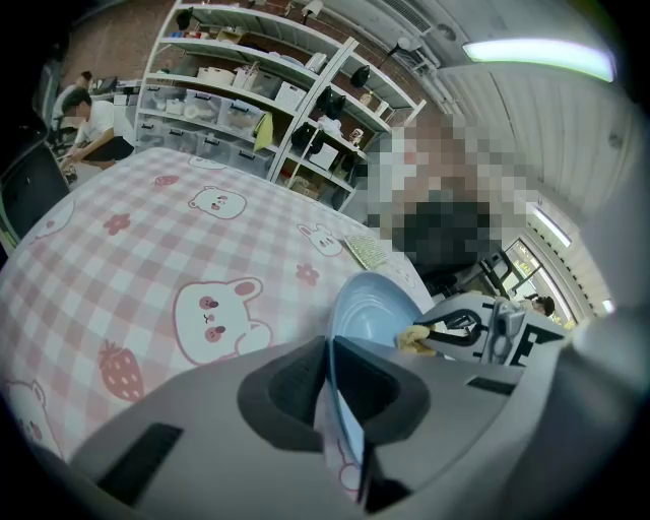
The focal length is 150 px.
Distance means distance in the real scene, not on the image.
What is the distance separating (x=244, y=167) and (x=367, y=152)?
1570 millimetres

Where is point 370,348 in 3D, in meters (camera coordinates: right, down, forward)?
(0.027, 0.050, 0.078)

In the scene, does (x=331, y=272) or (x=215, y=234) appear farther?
(x=331, y=272)

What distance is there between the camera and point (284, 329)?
0.14m

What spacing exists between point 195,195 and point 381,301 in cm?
30.5

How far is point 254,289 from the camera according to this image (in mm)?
148

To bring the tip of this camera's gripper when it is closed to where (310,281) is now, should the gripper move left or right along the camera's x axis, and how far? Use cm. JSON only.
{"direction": "left", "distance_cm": 2.5}

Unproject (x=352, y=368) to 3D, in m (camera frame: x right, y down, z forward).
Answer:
(0.017, 0.060, 0.075)

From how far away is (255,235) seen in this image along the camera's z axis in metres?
0.20

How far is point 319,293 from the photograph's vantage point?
0.631 ft

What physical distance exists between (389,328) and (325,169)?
1.88 metres

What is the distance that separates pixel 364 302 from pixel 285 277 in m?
0.10

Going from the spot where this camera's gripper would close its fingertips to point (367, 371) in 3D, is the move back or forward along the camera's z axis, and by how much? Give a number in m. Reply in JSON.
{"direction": "back", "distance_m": 0.041}

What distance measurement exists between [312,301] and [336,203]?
2146 mm

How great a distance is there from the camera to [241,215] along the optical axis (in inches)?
8.07

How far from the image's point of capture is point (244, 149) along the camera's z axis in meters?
1.25

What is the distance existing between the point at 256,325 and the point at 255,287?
40mm

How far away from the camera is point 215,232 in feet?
0.54

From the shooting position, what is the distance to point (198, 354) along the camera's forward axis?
8.4 cm

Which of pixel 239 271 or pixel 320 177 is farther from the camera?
pixel 320 177

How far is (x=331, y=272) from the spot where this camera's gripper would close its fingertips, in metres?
0.13

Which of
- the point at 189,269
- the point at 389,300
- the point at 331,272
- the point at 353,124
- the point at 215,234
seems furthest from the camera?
the point at 353,124

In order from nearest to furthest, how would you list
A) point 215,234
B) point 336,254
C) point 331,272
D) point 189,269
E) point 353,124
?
point 189,269
point 215,234
point 331,272
point 336,254
point 353,124

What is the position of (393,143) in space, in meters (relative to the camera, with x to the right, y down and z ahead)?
(0.801, -1.351, 1.411)

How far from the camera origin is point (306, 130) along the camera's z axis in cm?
123.8

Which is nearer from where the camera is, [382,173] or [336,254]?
[336,254]

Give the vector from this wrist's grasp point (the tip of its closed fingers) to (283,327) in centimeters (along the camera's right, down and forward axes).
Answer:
(-4.6, 1.1, 2.9)
